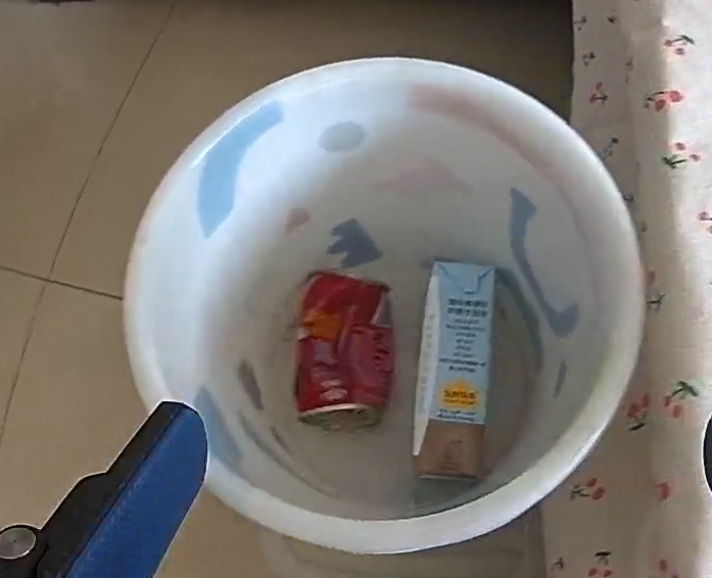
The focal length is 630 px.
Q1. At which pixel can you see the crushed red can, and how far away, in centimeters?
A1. 344,346, 34 cm

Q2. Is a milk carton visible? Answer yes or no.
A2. yes

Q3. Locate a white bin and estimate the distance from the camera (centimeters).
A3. 191,197, 23 cm

